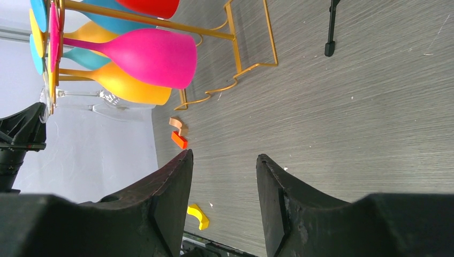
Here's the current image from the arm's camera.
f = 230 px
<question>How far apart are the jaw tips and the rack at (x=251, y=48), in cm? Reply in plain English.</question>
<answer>The rack at (x=251, y=48) is located 38.5 centimeters from the end effector's fingertips.</answer>
